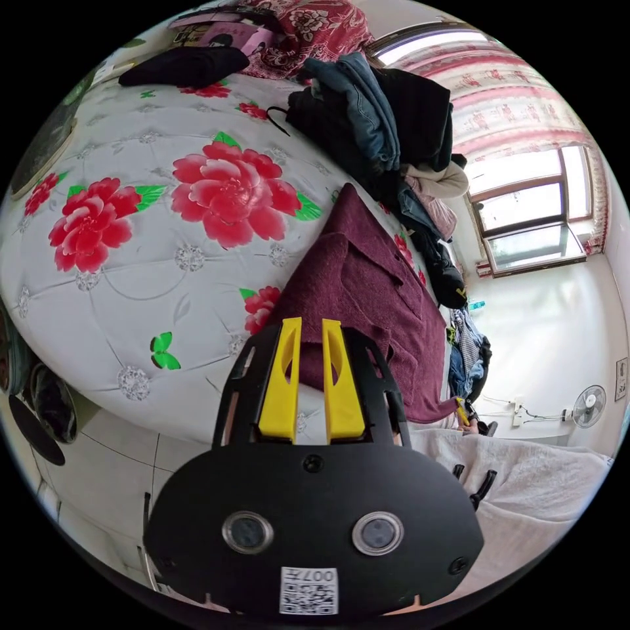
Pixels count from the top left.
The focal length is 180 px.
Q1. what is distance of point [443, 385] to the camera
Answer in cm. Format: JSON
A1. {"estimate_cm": 124.7}

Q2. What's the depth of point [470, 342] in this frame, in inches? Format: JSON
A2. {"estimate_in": 64.0}

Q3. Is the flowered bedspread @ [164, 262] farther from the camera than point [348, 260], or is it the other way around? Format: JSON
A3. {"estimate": "point [348, 260]"}

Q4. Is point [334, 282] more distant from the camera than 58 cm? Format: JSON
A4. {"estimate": false}

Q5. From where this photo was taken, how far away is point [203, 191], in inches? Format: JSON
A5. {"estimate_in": 11.9}

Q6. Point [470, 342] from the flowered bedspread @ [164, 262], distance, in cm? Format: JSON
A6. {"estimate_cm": 240.4}

